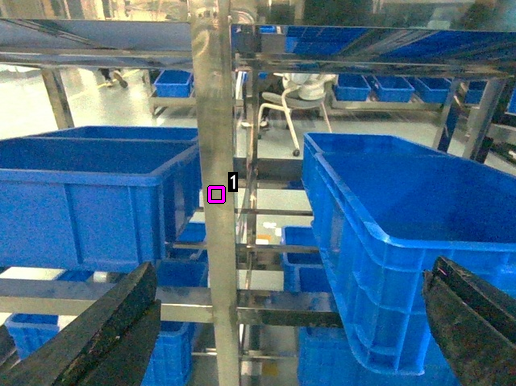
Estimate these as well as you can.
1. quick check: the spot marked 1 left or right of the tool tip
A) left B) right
A) left
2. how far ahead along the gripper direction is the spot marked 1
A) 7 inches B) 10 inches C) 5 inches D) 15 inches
B) 10 inches
